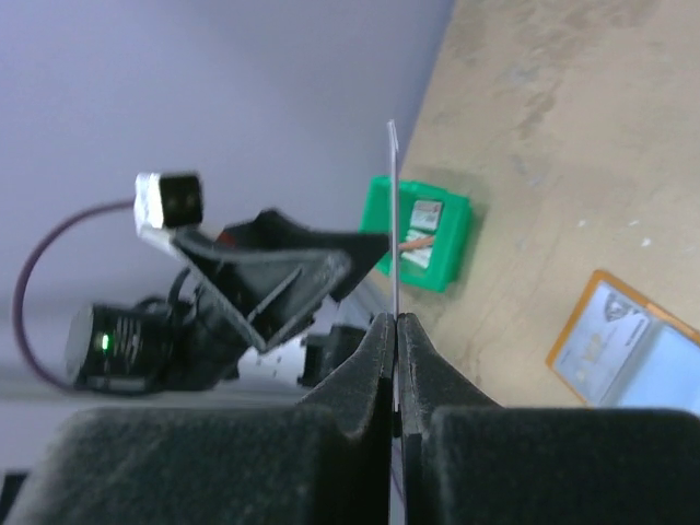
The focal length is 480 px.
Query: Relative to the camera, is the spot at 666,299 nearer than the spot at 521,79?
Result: Yes.
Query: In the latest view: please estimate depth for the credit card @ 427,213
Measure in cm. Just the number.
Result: 65.6
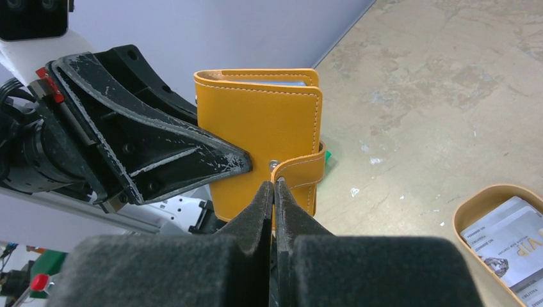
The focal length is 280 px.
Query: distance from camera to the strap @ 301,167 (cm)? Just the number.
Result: 16.0
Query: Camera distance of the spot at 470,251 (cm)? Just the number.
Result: 34.1
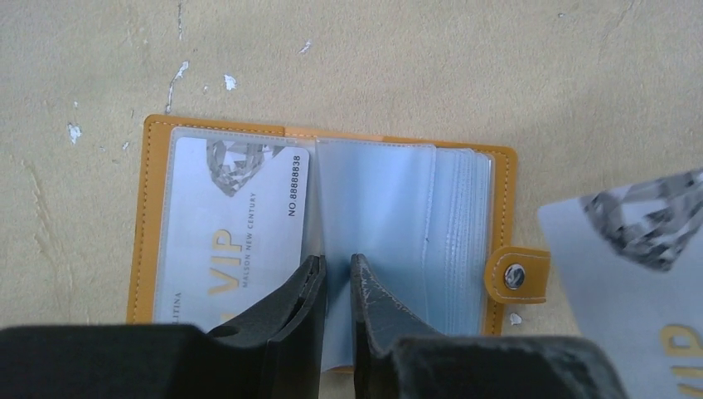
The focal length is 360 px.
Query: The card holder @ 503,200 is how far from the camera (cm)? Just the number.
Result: 15.8
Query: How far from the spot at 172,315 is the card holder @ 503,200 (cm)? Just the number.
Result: 14.9
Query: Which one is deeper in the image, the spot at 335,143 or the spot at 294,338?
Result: spot at 335,143
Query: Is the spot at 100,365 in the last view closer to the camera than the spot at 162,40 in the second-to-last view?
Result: Yes.
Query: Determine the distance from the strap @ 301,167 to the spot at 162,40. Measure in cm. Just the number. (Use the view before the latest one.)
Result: 57.3
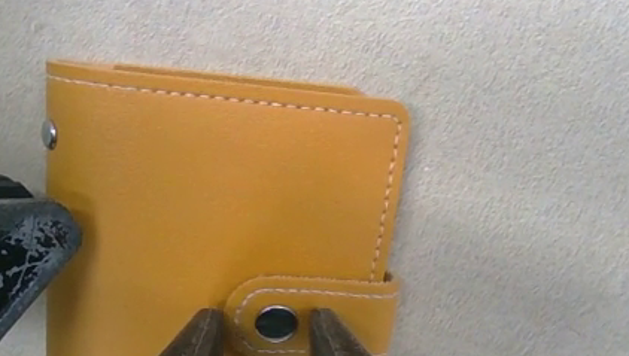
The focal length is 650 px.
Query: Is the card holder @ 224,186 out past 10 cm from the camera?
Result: Yes.
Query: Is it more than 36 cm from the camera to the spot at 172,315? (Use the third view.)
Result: No.
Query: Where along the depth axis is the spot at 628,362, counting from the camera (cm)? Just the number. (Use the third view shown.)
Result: 9.4
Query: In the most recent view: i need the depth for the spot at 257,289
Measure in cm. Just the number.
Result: 14.4
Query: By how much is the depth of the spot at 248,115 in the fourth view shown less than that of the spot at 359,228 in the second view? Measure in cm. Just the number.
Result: 33.8
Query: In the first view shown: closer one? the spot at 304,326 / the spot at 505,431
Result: spot at 505,431
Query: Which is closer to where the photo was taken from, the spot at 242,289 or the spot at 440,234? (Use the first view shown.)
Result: spot at 242,289
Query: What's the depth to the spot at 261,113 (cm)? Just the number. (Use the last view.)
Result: 14.2
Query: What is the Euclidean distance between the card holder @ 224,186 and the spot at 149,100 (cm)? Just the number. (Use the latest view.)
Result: 2.4
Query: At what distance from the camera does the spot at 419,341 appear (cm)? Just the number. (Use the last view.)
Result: 16.5
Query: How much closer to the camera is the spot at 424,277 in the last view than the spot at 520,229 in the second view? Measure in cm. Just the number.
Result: 17.5
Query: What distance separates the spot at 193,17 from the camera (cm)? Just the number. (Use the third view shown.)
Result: 15.6
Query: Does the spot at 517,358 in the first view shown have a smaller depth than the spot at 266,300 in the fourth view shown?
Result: No.
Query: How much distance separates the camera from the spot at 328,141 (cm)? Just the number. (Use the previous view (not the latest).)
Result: 15.3
